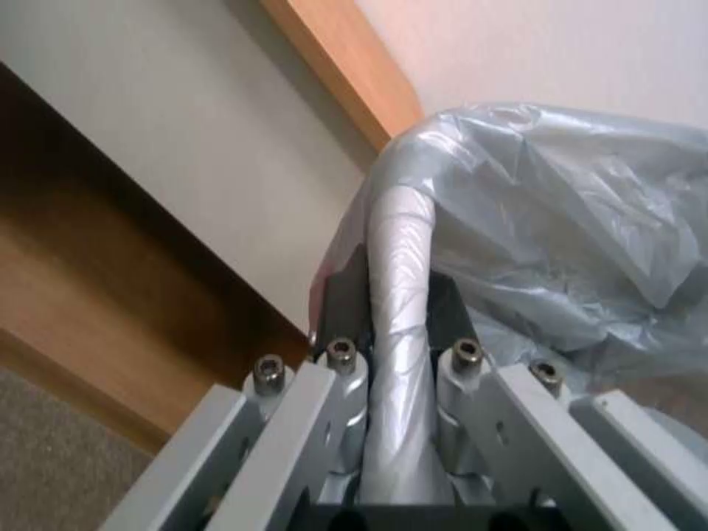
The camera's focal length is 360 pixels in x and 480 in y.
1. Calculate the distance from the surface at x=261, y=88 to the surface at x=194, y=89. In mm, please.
around 45 millimetres
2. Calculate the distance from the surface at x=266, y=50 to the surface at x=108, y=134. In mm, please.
around 126 millimetres
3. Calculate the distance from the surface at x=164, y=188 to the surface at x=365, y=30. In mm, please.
around 270 millimetres
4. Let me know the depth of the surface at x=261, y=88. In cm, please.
around 23.4 centimetres
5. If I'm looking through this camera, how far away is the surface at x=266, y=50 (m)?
around 0.224 metres
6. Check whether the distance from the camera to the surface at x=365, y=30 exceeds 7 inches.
yep
